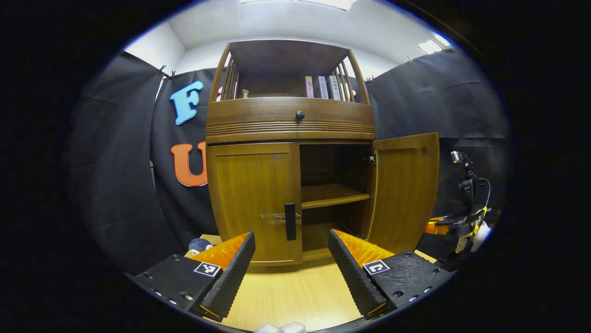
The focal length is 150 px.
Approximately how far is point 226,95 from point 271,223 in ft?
1.887

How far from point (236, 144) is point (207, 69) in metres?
0.900

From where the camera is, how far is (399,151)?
0.333 meters

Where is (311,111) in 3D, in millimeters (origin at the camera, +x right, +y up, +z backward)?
(53, 190, -404)

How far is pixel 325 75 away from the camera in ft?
2.244

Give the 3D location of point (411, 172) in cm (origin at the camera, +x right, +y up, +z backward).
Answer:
(30.6, -1.4, -29.4)

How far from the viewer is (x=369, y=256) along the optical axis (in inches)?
3.30

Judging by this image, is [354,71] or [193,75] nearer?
[354,71]

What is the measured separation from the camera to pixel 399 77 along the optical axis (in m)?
0.715

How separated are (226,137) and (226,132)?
15 millimetres

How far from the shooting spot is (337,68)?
0.607 m

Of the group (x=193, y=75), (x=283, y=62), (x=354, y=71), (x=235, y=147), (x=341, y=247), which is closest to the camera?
(x=341, y=247)

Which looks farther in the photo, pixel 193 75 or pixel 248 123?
pixel 193 75

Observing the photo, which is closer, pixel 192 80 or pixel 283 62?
pixel 283 62

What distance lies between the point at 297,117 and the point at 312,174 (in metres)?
0.431

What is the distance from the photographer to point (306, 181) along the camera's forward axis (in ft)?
2.484

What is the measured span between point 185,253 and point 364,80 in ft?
7.457

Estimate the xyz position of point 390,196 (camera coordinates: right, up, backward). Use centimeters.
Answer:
(29.5, -9.8, -37.5)

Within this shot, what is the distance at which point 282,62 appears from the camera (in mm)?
566

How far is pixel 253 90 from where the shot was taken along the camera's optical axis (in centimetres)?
71.0

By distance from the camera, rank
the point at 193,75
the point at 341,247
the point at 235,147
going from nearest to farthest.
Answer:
the point at 341,247 → the point at 235,147 → the point at 193,75

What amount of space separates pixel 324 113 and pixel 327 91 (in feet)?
1.004

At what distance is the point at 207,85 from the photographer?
699mm
